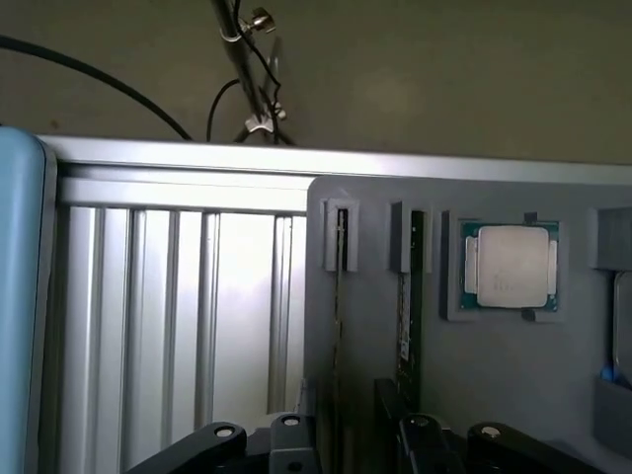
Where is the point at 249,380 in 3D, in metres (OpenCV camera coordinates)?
(-0.037, 0.078, 0.217)

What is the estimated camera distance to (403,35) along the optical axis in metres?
1.103

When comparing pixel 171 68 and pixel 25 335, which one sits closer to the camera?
pixel 25 335

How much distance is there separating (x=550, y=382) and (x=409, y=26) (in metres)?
1.140

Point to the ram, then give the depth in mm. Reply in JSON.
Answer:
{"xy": [342, 306], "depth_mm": 208}

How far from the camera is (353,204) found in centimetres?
18.6

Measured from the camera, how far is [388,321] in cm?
20.8

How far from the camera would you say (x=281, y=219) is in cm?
21.9

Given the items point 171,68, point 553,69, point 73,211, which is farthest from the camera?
point 553,69

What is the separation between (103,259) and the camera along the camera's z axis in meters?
0.212

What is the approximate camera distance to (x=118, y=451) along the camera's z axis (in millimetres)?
212

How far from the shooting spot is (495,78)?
3.660ft

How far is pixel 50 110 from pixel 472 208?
120.3cm

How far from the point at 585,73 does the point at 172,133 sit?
3.948ft

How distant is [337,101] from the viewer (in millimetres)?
1084

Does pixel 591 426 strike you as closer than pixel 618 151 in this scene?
Yes

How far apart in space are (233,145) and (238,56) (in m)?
0.263

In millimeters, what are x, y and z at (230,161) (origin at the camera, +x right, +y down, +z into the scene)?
(-47, -44, 214)
